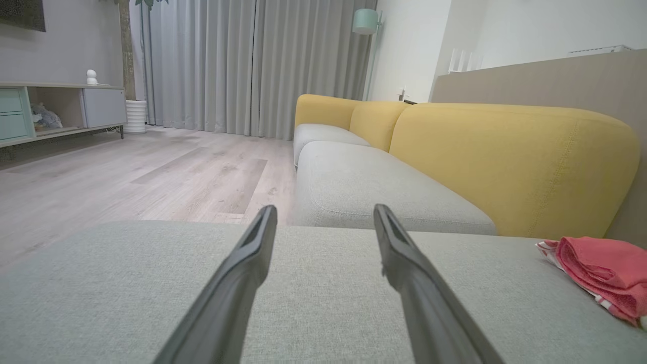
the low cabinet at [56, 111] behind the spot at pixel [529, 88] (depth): 32 inches
